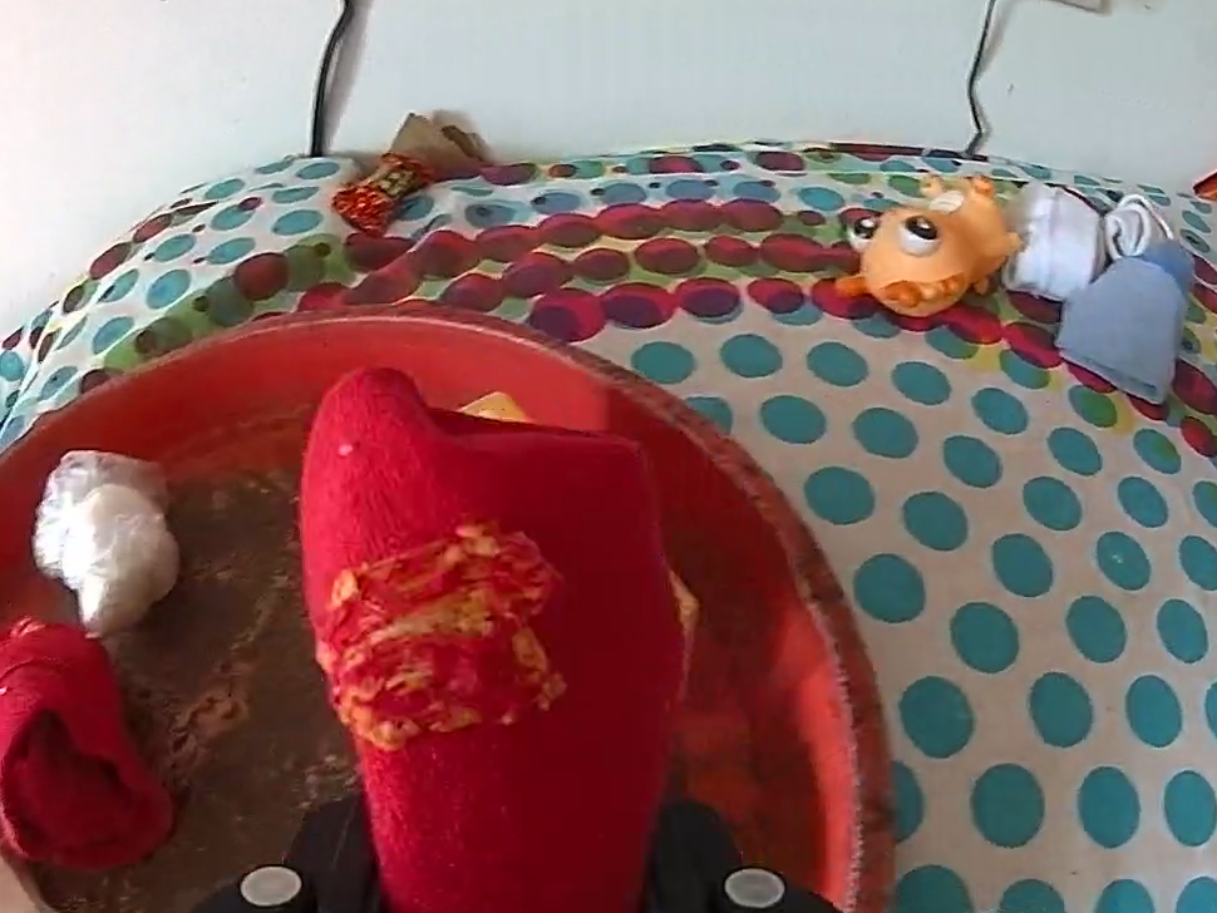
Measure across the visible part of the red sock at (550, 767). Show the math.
Real span: about 3.4 cm
Edges: (370, 803), (668, 745)
Span in the image = sqrt((668 - 370)^2 + (803 - 745)^2) = 304 px
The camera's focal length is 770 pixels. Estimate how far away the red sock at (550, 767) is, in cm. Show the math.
Distance from the camera = focal length * real span / span in the image = 770 * 3.4 / 304 = 8.6 cm
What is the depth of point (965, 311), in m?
0.279
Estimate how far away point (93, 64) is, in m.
0.333
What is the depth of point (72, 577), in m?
0.221
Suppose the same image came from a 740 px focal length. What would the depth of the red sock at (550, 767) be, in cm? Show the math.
Distance from the camera = focal length * real span / span in the image = 740 * 3.4 / 304 = 8.3 cm
